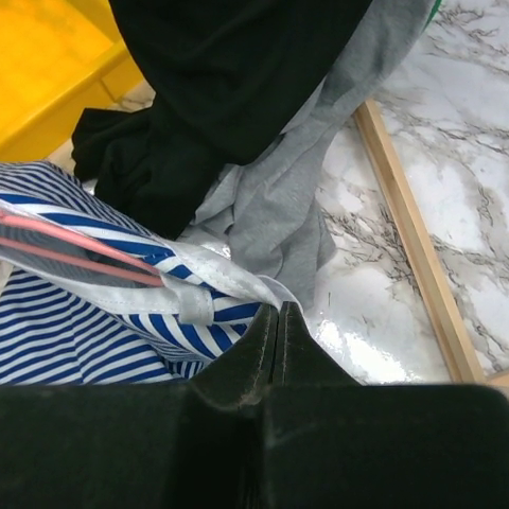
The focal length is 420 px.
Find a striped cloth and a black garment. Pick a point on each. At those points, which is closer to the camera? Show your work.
Striped cloth: pixel (66, 323), depth ~ 33.8 cm
Black garment: pixel (230, 68), depth ~ 30.0 cm
Compare the depths: 30.0 < 33.8
Closer: black garment
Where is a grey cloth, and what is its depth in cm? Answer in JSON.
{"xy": [261, 204], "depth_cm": 36.3}
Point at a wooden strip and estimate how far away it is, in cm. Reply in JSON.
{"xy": [457, 349], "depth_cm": 33.5}
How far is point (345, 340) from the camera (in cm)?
37.5
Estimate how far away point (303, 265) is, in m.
0.373
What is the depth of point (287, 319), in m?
0.122
